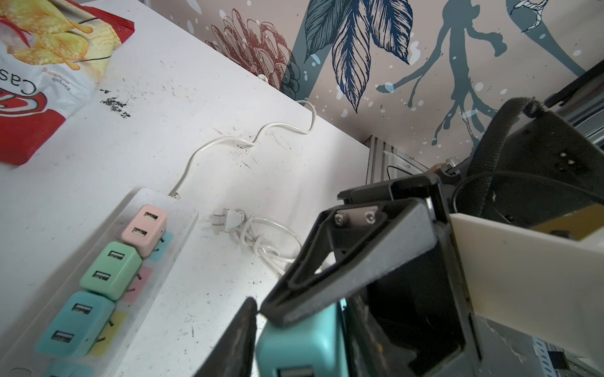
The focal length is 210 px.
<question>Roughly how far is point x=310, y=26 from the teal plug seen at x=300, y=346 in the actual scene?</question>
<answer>approximately 56.7 centimeters</answer>
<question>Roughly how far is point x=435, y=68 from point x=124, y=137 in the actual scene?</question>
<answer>approximately 61.5 centimeters</answer>
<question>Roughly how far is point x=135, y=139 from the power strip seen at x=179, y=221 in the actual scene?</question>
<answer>approximately 16.8 centimeters</answer>
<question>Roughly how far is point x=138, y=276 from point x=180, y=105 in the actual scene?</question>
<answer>approximately 29.9 centimeters</answer>
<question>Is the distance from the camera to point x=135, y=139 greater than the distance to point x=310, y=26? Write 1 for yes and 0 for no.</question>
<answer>0</answer>
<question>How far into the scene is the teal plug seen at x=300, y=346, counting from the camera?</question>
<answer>approximately 6.5 centimeters</answer>
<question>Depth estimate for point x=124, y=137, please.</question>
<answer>approximately 33.3 centimeters</answer>
